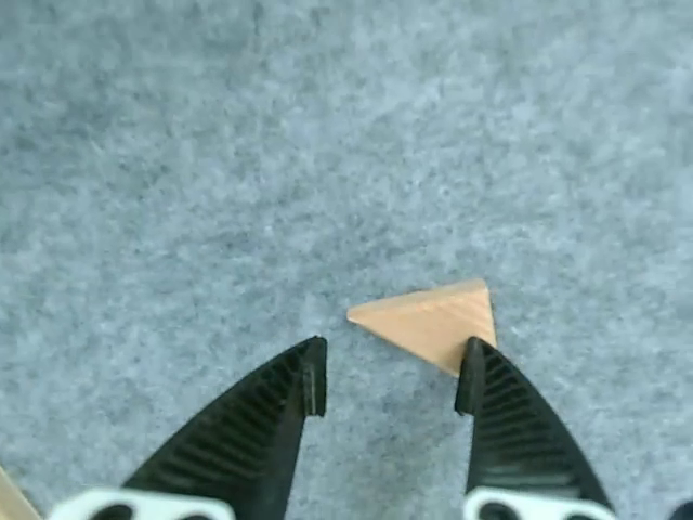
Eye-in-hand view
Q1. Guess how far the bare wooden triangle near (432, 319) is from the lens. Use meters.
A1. approximately 0.110 meters

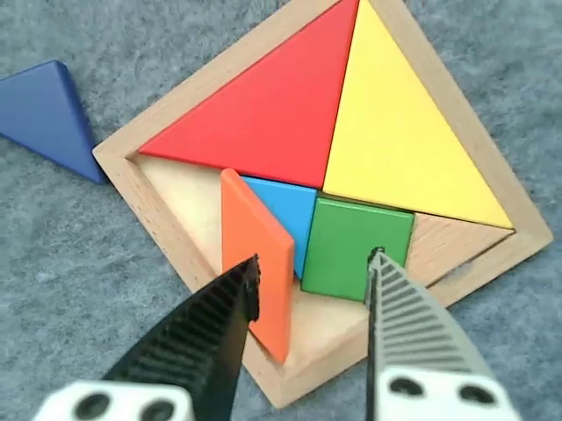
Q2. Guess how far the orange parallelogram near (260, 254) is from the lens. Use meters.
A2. approximately 0.133 meters

